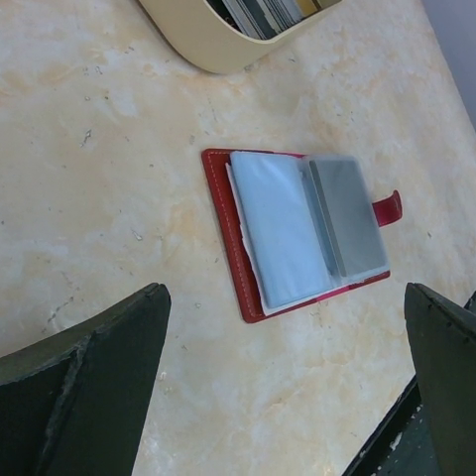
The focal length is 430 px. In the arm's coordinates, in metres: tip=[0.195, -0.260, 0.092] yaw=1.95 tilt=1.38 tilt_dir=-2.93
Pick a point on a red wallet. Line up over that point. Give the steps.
Red wallet: at (214, 156)
Going straight down, the gripper lands at: (167, 333)
Gap right in the image ≈ 0.012 m
Gap up in the image ≈ 0.105 m
Image right, in the arm's axes = (cos(yaw), sin(yaw)) = (cos(1.95), sin(1.95)) = (-0.370, 0.929)
Image up, in the arm's axes = (-sin(yaw), cos(yaw)) = (-0.929, -0.370)
Move = gap right * image right + gap up * image up = 0.012 * (-0.370, 0.929) + 0.105 * (-0.929, -0.370) = (-0.102, -0.028) m
Target = tip + move = (0.195, -0.260) + (-0.102, -0.028) = (0.093, -0.288) m
Length of the move = sqrt((-0.102)^2 + (-0.028)^2) = 0.106 m
Lined up before the move (within 0.02 m)? 0.106 >= 0.02, so no
